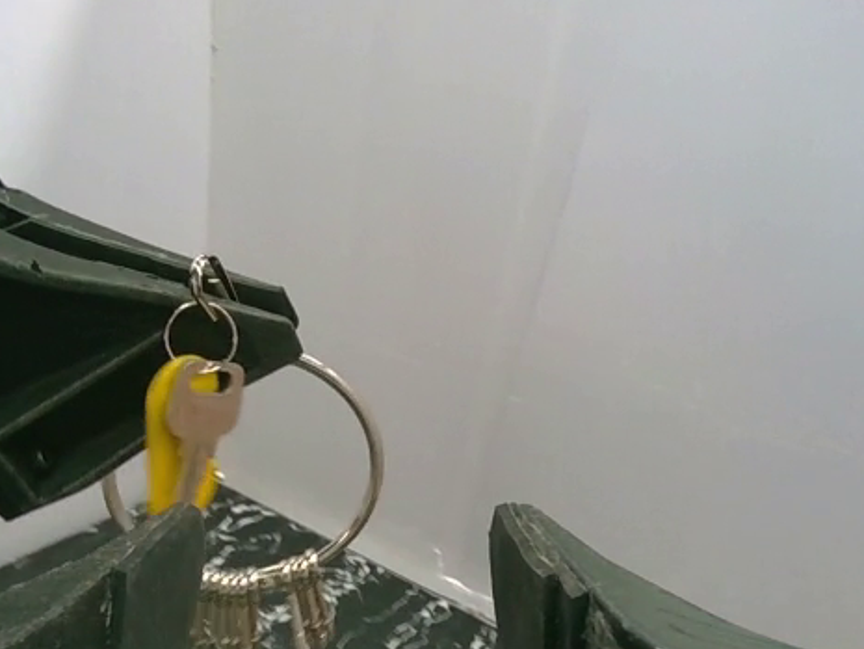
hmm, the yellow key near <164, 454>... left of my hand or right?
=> left
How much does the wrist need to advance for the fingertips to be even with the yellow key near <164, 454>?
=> 3.3cm
